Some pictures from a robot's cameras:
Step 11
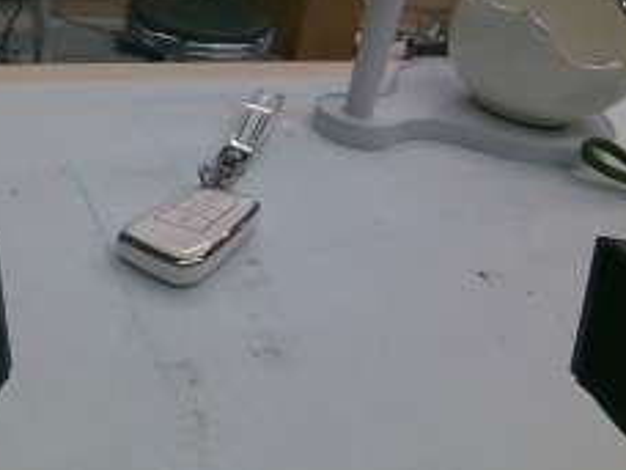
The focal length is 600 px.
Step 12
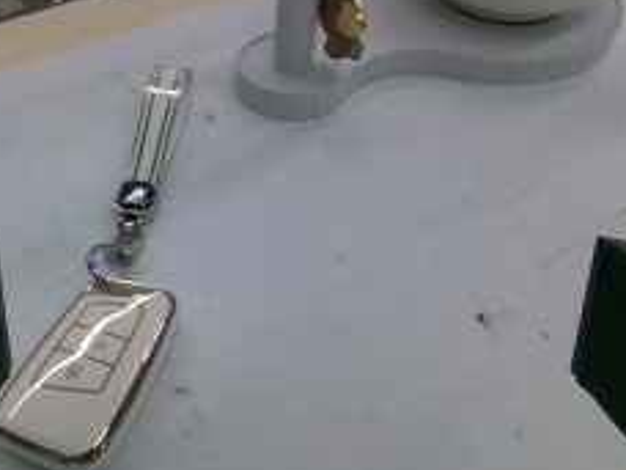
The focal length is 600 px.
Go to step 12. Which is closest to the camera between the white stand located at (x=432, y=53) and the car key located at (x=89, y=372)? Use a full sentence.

The nearer to the camera, of the white stand located at (x=432, y=53) and the car key located at (x=89, y=372), is the car key.

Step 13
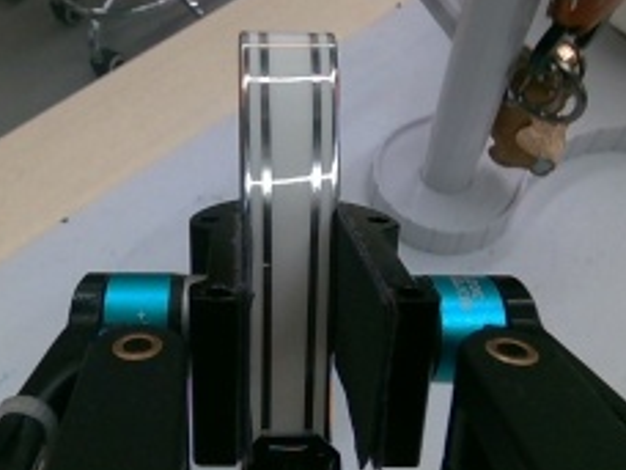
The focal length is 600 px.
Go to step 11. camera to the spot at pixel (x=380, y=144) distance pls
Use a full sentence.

Along the camera's viewing axis, the spot at pixel (x=380, y=144) is 40.1 centimeters out.

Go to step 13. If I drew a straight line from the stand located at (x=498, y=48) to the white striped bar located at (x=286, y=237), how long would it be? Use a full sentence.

The direct distance between the stand located at (x=498, y=48) and the white striped bar located at (x=286, y=237) works out to 11.1 centimeters.

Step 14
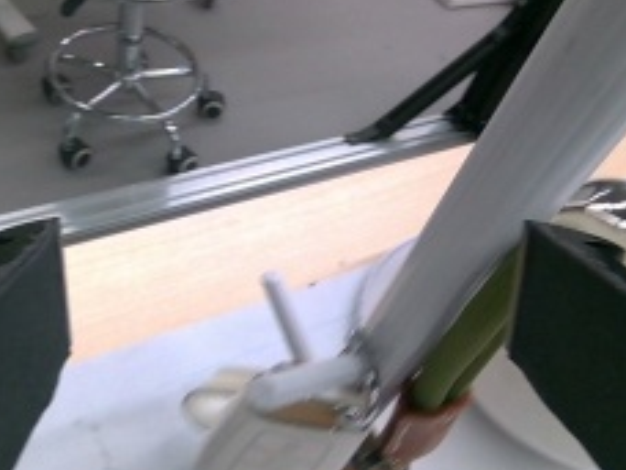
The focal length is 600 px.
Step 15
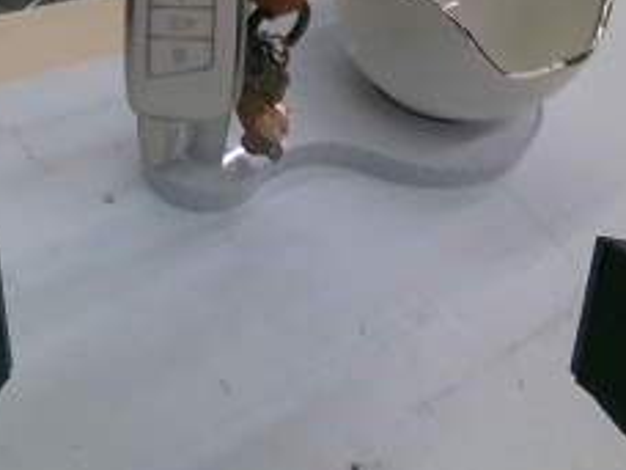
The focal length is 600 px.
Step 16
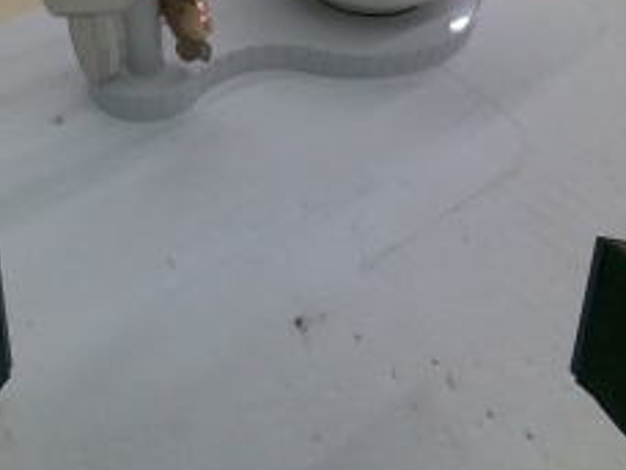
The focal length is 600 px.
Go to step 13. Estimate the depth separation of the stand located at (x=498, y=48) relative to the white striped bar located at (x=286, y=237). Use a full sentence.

The depth offset of the stand located at (x=498, y=48) relative to the white striped bar located at (x=286, y=237) is 8.0 centimeters.

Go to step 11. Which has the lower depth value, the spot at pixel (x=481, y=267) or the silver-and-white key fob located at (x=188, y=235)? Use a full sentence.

When the spot at pixel (x=481, y=267) and the silver-and-white key fob located at (x=188, y=235) are compared by distance to the camera, the closer is the silver-and-white key fob located at (x=188, y=235).

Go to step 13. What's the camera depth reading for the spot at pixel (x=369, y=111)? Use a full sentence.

The distance from the camera to the spot at pixel (x=369, y=111) is 27.9 centimeters.

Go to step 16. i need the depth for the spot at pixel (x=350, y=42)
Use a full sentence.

The z-distance from the camera to the spot at pixel (x=350, y=42) is 32.0 centimeters.

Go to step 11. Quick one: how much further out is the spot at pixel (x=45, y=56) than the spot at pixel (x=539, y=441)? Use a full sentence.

The additional distance from the camera to the spot at pixel (x=45, y=56), beyond the spot at pixel (x=539, y=441), is 146.7 centimeters.

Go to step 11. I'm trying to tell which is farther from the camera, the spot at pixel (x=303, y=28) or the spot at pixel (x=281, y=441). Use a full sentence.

Checking the spot at pixel (x=303, y=28) against the spot at pixel (x=281, y=441), the farther from the camera turns out to be the spot at pixel (x=303, y=28).

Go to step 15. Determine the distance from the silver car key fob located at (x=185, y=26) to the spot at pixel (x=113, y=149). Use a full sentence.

The 3D distance between the silver car key fob located at (x=185, y=26) and the spot at pixel (x=113, y=149) comes to 11.1 centimeters.

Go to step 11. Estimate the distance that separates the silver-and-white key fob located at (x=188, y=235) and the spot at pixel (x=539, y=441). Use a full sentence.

Measured in 3D, the distance from the silver-and-white key fob located at (x=188, y=235) to the spot at pixel (x=539, y=441) is 15.4 centimeters.

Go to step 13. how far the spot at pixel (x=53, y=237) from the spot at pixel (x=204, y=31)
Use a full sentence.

The vector from the spot at pixel (x=53, y=237) to the spot at pixel (x=204, y=31) has a length of 15.5 centimeters.

